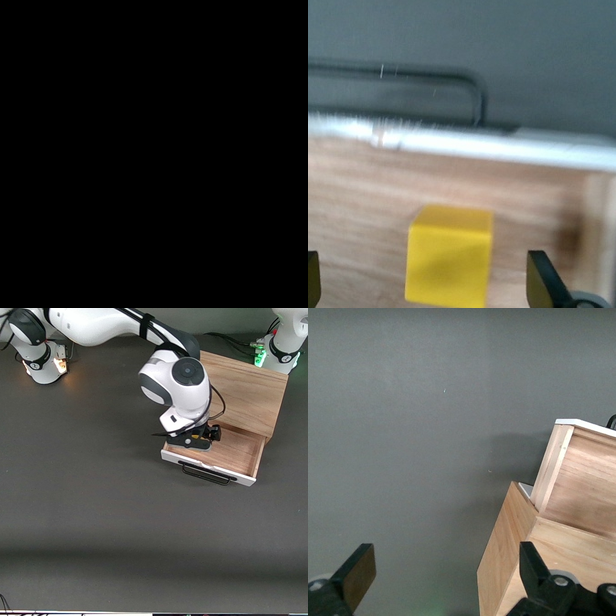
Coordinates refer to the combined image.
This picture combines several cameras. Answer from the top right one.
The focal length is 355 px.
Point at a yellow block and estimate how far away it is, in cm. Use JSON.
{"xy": [449, 258], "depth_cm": 19.4}
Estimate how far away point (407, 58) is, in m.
0.356
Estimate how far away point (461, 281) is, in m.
0.194
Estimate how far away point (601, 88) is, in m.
0.338
